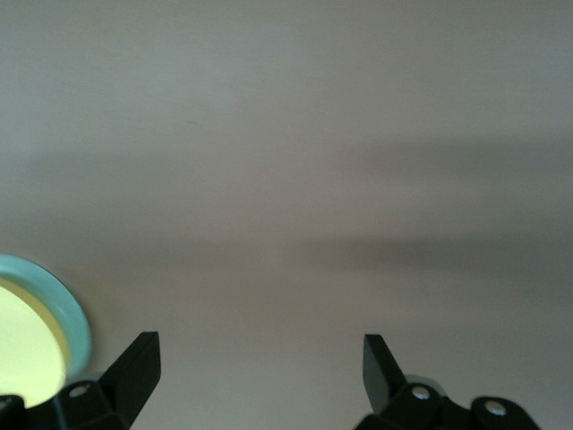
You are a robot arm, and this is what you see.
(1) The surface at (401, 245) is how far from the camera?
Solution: 32.7 centimetres
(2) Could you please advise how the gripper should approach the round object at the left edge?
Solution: Please move the gripper to the left first so the whole object is in view, then grasp it gently by its rim.
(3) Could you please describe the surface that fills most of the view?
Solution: A plain, smooth grey surface
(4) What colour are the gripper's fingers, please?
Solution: Black
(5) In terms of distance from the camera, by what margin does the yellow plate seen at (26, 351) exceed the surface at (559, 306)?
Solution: 5.0 centimetres
